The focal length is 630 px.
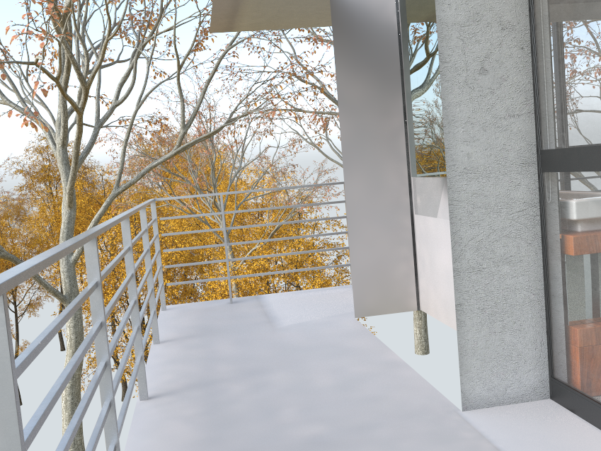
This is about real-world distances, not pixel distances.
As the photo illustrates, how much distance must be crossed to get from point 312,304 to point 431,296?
1.09 metres

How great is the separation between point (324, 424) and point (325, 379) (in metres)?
0.56

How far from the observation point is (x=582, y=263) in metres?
2.20

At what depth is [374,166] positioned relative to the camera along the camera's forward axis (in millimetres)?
4428

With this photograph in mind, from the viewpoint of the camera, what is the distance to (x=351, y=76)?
14.3ft

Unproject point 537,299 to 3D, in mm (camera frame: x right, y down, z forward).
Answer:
(1020, 317, 2733)

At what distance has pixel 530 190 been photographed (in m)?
2.69

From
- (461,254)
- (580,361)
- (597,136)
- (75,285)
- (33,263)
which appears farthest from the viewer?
(75,285)

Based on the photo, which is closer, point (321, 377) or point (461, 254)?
point (461, 254)

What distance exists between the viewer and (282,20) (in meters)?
5.16

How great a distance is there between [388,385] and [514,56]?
5.33 ft

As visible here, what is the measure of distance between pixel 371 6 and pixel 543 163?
2170 millimetres

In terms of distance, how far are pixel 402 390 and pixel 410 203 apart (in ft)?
5.83

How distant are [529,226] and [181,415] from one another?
1.78 meters

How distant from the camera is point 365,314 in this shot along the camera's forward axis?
4.50 m

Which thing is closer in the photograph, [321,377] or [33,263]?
[33,263]

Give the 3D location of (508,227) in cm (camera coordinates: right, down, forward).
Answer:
(88, 1, 269)

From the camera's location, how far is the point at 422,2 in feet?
11.1

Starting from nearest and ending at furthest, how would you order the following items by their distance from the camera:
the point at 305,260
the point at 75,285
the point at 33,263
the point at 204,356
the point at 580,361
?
the point at 33,263 → the point at 580,361 → the point at 204,356 → the point at 75,285 → the point at 305,260

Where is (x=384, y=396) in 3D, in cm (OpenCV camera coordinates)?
(39, 80, 296)

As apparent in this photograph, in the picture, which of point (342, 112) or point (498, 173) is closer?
point (498, 173)

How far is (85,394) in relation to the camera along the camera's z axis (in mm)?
1755

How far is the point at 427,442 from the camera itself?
2.45 metres
